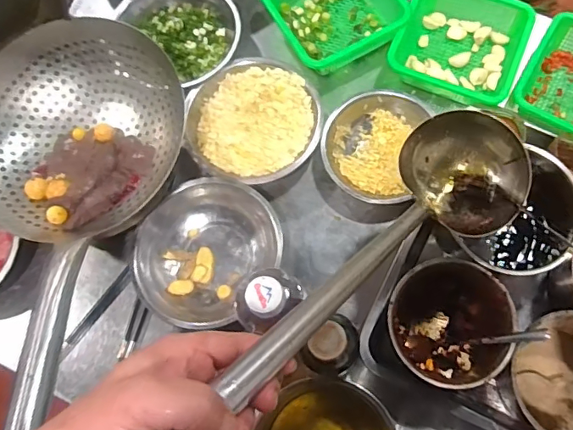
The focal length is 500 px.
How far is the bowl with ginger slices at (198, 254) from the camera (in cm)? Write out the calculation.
Edge pixels: (207, 177), (207, 330)
Physical size ≈ 19.4 cm
Size in the image = 330 − 177 = 153 px
Distance = focal length × physical size / size in the image = 500 × 19.4 / 153 = 63.4 cm
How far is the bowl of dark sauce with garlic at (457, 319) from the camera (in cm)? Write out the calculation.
Edge pixels: (451, 258), (451, 390)
Physical size ≈ 15.8 cm
Size in the image = 390 − 258 = 132 px
Distance = focal length × physical size / size in the image = 500 × 15.8 / 132 = 59.8 cm
